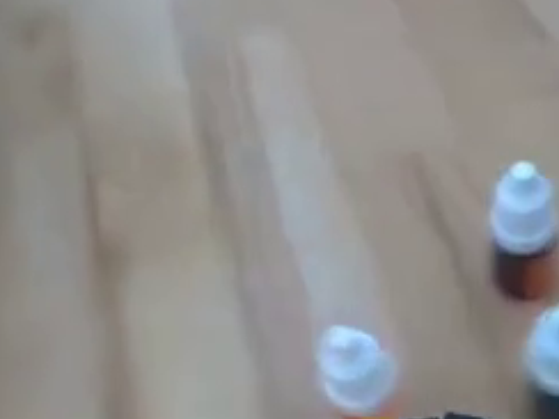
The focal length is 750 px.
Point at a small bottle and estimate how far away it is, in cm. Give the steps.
Pixel: (523, 216)
Endpoints: (491, 230), (557, 230)
Apparent size = 557 - 491 = 66 px
Real size ≈ 1.8 cm
Depth = focal length × real size / apparent size = 750 × 1.8 / 66 = 20.5 cm
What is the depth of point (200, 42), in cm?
33.6
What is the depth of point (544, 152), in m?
0.263
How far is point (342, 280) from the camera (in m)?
0.249
